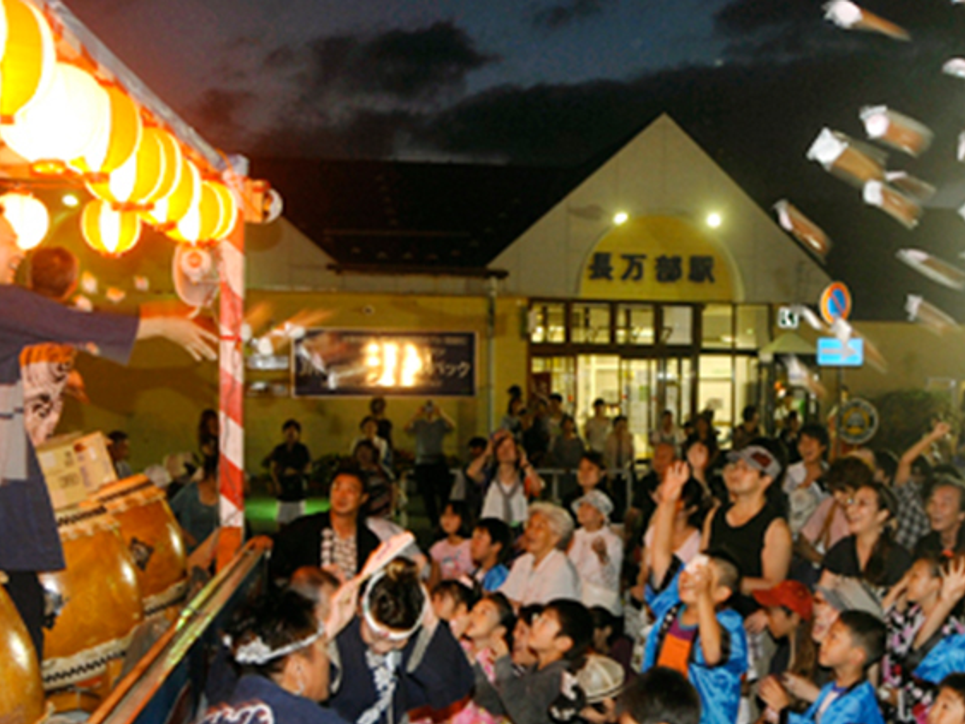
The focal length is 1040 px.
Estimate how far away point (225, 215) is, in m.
6.49
